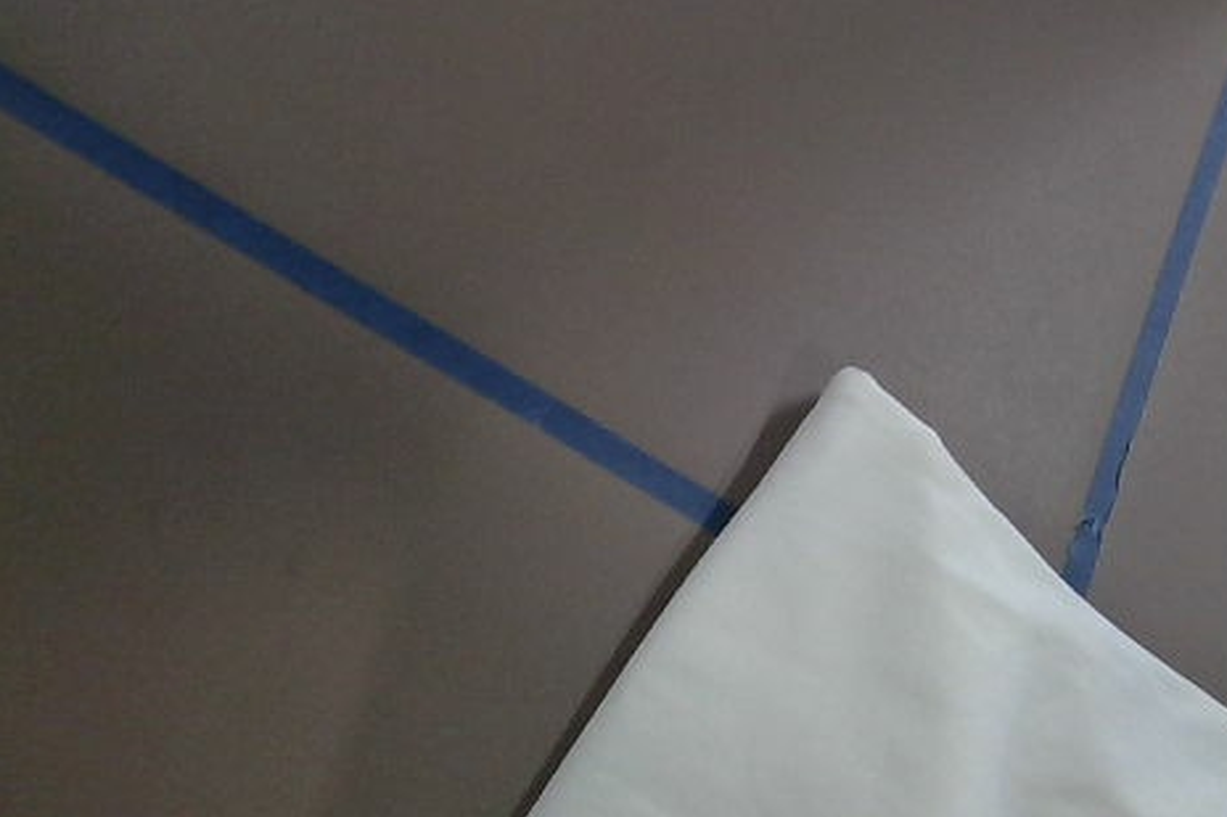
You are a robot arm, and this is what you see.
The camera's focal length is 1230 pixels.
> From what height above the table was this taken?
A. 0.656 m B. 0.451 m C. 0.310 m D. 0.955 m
C
